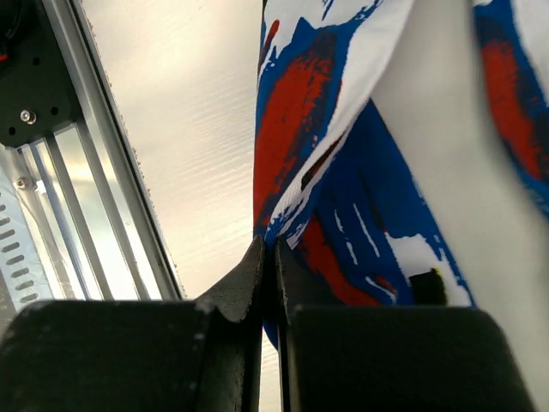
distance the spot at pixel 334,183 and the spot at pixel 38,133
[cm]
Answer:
22.8
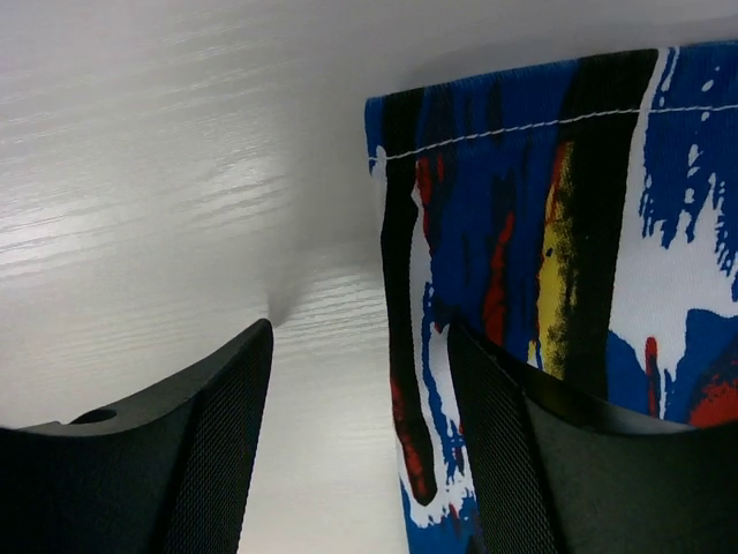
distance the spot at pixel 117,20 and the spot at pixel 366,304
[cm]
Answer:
10.0
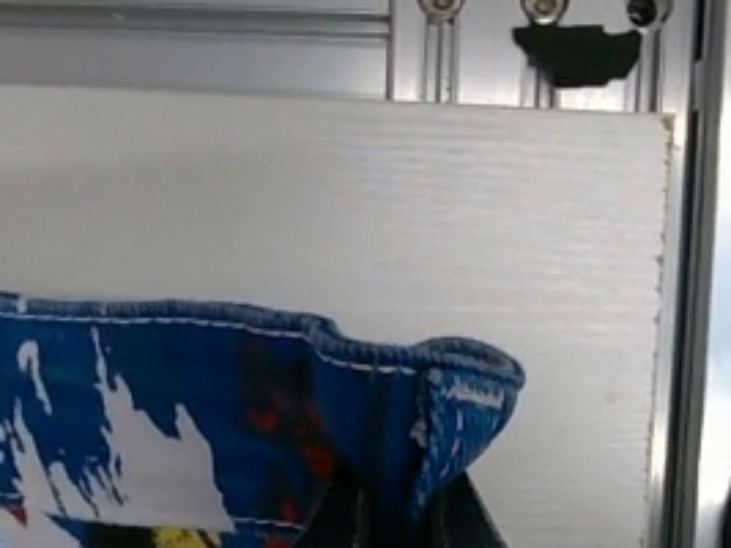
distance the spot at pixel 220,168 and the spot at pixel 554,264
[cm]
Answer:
9.5
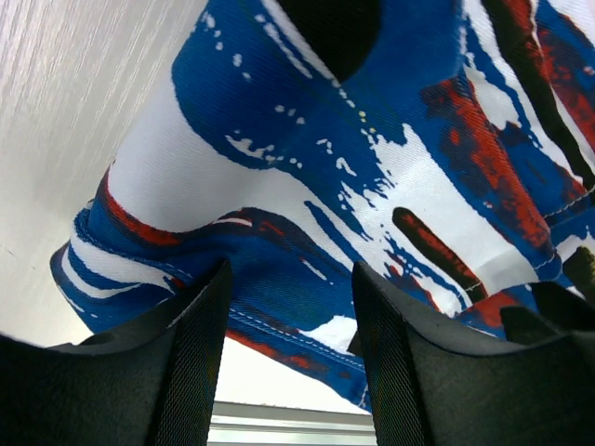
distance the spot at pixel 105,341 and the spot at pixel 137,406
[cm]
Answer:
1.5
